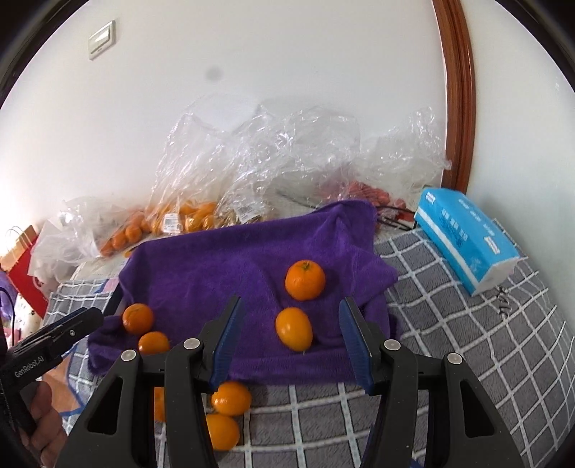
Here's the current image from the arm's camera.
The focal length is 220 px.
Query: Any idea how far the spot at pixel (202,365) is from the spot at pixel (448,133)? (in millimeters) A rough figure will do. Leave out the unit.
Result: 601
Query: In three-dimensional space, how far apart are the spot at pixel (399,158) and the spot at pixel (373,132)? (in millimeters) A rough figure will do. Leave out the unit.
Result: 95
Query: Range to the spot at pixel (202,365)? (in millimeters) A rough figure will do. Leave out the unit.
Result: 67
